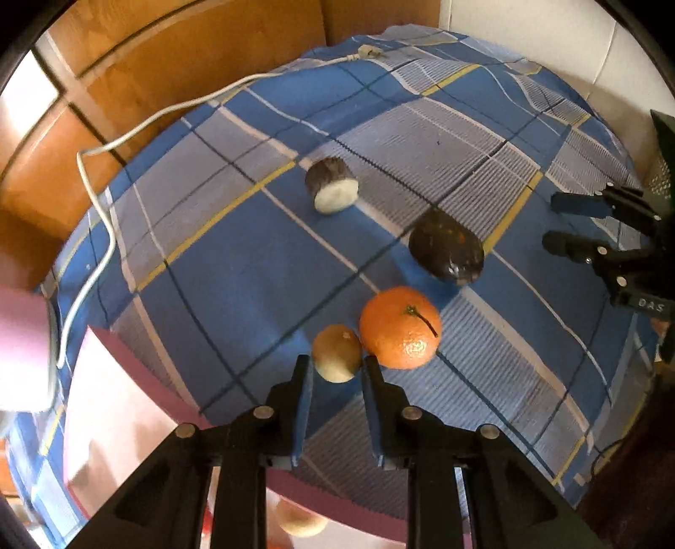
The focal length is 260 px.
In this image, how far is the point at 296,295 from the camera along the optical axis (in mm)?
153

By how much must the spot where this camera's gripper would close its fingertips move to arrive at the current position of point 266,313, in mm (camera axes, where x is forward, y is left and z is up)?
(20, 41, 23)

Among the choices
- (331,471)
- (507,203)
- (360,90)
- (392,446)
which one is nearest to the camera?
(392,446)

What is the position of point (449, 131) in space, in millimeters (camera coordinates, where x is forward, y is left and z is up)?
(194, -108, 155)

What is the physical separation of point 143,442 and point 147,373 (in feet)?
0.178

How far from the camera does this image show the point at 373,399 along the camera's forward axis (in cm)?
8.5

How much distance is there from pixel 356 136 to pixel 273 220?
10.9 centimetres

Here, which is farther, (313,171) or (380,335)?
(313,171)

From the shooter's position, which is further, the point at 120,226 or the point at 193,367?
the point at 120,226

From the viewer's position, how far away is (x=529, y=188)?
0.542 feet

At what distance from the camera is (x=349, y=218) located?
169 millimetres

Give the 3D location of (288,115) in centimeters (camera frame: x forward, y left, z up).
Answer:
(21.6, 4.7, 18.2)

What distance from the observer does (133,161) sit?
0.220m

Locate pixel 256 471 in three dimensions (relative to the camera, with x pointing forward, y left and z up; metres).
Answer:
(0.050, 0.019, -0.043)

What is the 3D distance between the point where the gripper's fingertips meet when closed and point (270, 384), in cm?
3.9

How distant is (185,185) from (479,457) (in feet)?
0.889

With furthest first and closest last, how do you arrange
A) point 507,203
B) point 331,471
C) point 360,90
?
1. point 360,90
2. point 507,203
3. point 331,471

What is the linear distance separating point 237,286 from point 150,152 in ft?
0.798

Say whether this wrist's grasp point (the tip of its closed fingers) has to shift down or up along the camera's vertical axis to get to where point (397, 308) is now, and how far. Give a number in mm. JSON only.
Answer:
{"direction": "up", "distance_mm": 28}

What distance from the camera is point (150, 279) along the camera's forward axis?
165 millimetres

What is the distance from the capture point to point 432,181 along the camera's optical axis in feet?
0.571

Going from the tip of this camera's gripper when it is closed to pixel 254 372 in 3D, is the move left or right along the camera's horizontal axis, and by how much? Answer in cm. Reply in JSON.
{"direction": "left", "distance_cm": 4.6}

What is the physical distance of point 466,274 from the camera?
122 mm

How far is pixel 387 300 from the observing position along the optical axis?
122 millimetres

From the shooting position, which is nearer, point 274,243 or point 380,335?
point 380,335

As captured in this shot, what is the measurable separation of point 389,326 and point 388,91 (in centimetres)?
26.5

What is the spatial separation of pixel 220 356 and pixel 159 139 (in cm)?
28.6
